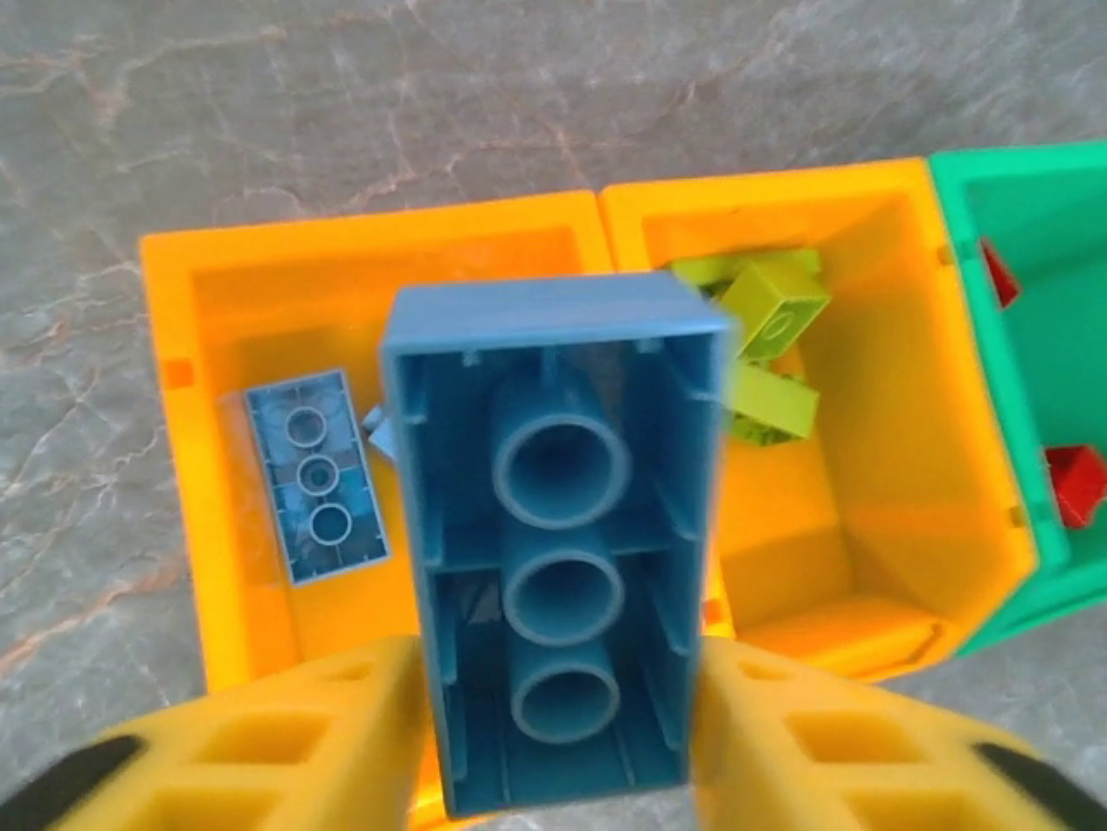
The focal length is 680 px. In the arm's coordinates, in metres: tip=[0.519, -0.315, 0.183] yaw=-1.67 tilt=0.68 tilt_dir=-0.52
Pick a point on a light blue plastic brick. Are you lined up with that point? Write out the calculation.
Light blue plastic brick: at (554, 520)
Where the gripper would land if lowered vertically: (553, 669)
Offset right in the image ≈ -0.006 m
Offset up in the image ≈ 0.021 m
Image right, in the arm's axes = (cos(yaw), sin(yaw)) = (cos(-1.67), sin(-1.67)) = (-0.099, -0.995)
Image up, in the arm's axes = (-sin(yaw), cos(yaw)) = (0.995, -0.099)
Move = offset right × image right + offset up × image up = -0.006 × (-0.099, -0.995) + 0.021 × (0.995, -0.099) = (0.021, 0.004) m
Goal = tip + move = (0.519, -0.315) + (0.021, 0.004) = (0.540, -0.311) m
Distance to move = √(0.021² + 0.004²) = 0.021 m
Lined up (within 0.02 m)? 0.021 ≥ 0.02, so no
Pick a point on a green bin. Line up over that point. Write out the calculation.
Green bin: at (1047, 364)
Where the gripper would land if lowered vertically: (553, 669)
Offset right in the image ≈ 0.283 m
Offset up in the image ≈ 0.091 m
Image right, in the arm's axes = (cos(yaw), sin(yaw)) = (cos(-1.67), sin(-1.67)) = (-0.099, -0.995)
Image up, in the arm's axes = (-sin(yaw), cos(yaw)) = (0.995, -0.099)
Move = offset right × image right + offset up × image up = 0.283 × (-0.099, -0.995) + 0.091 × (0.995, -0.099) = (0.063, -0.291) m
Goal = tip + move = (0.519, -0.315) + (0.063, -0.291) = (0.582, -0.606) m
Distance to move = √(0.063² + (-0.291)²) = 0.298 m
Lined up to begin with (within 0.02 m)? 0.298 ≥ 0.02, so no
